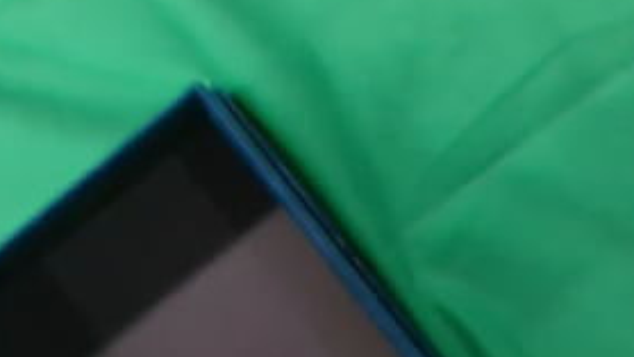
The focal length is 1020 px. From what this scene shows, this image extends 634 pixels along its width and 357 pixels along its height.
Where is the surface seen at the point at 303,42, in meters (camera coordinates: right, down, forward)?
(-0.006, -0.054, 0.414)

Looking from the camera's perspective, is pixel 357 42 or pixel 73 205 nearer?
pixel 73 205

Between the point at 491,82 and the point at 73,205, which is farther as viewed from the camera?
the point at 491,82

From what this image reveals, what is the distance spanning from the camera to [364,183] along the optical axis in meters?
0.411

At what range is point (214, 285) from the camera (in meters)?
0.411

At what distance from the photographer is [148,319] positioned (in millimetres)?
412

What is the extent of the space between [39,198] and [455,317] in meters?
0.176

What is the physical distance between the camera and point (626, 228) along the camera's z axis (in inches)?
16.04

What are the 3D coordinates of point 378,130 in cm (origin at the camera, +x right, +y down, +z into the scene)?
(2.4, -1.9, 41.2)

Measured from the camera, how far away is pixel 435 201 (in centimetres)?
41.1

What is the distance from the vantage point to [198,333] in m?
0.412

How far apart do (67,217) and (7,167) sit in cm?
4.9

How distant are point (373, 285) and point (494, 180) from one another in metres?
0.064

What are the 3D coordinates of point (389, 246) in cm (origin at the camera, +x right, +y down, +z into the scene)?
(2.9, 2.7, 41.0)

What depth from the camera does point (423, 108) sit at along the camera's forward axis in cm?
41.2

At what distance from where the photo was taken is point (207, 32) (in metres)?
0.416

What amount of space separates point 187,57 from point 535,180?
0.146 metres

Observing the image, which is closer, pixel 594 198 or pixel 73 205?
pixel 73 205

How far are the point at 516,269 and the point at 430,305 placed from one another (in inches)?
1.43

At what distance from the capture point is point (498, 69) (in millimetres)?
410

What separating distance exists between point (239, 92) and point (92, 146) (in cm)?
6.5
